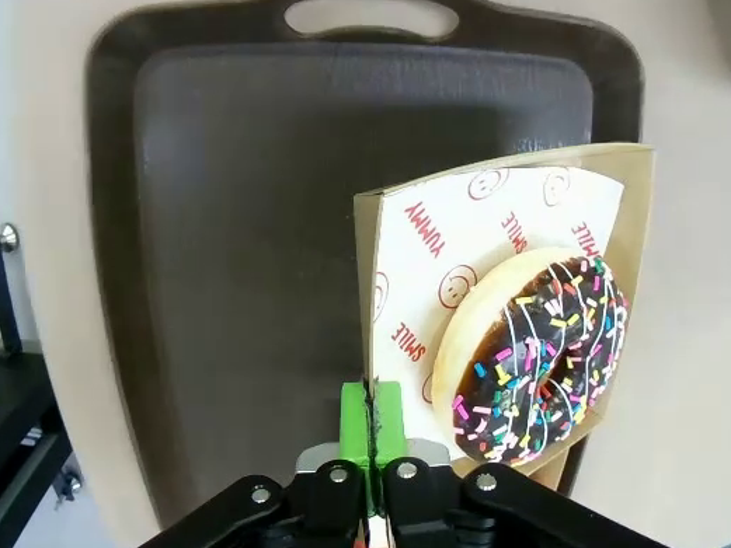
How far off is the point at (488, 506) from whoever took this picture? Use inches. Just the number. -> 3.7
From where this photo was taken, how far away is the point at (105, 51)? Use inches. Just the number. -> 8.3
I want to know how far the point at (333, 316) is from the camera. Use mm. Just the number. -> 284
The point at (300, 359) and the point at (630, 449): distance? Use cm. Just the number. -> 26.1
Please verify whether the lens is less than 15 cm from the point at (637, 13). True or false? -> False
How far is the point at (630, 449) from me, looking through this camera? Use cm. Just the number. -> 34.0
